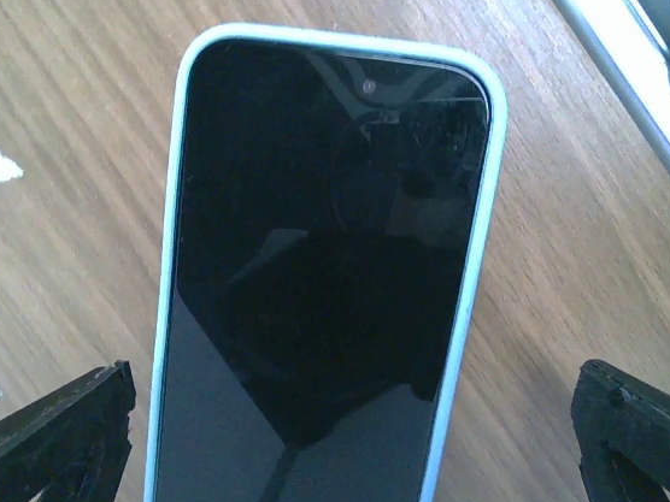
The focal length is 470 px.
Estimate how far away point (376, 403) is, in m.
0.118
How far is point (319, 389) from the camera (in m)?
0.120
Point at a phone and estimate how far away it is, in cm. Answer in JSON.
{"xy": [334, 170], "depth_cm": 11.0}
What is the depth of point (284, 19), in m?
0.115
